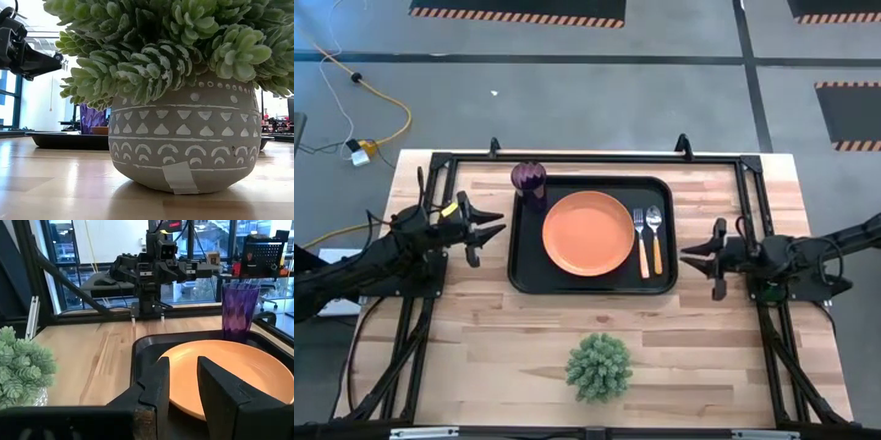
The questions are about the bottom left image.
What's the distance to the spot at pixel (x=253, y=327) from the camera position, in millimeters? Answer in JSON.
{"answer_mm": 618}
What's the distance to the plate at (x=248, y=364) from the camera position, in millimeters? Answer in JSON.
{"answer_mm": 410}
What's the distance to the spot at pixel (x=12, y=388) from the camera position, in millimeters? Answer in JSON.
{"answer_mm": 262}
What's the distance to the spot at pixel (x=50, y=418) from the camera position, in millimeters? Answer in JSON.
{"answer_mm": 36}
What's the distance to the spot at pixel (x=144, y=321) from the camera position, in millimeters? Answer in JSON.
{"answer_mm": 739}
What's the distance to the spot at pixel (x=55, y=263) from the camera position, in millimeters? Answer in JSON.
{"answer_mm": 3360}
